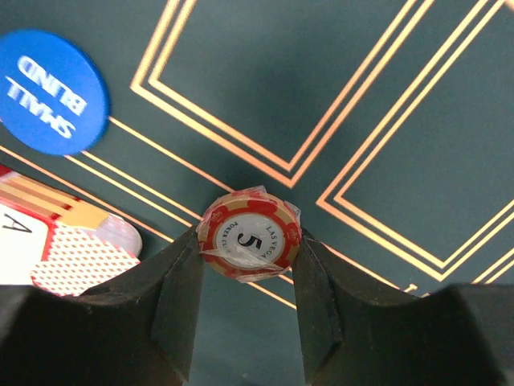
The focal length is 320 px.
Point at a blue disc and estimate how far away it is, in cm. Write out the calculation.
Pixel: (54, 98)
Edge pixels: (54, 35), (54, 154)
Span in pixels = 154 − 35 = 119 px
True span ≈ 4.7 cm
Depth = focal length × true span ÷ span in pixels = 320 × 4.7 ÷ 119 = 12.6 cm
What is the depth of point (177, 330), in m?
0.093
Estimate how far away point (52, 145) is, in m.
0.134
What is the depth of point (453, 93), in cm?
12.1
